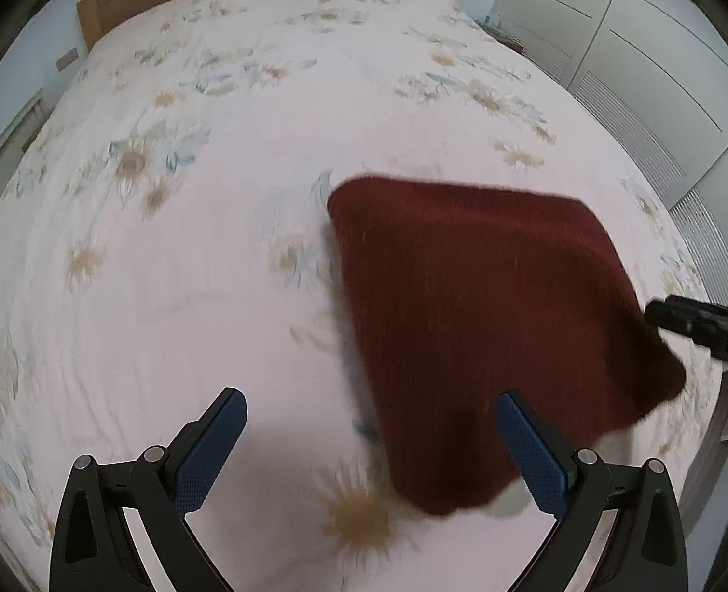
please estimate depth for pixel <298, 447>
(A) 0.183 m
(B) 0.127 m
(A)
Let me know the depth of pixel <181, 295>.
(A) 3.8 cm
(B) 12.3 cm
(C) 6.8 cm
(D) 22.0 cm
(D)
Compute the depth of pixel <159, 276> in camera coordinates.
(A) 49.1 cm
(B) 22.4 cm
(B)
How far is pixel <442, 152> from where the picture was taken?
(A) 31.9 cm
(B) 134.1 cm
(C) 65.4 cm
(A)
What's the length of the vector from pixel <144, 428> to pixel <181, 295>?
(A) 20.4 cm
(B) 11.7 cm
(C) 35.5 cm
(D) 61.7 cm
(B)
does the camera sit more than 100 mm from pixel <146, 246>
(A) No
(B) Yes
(B)
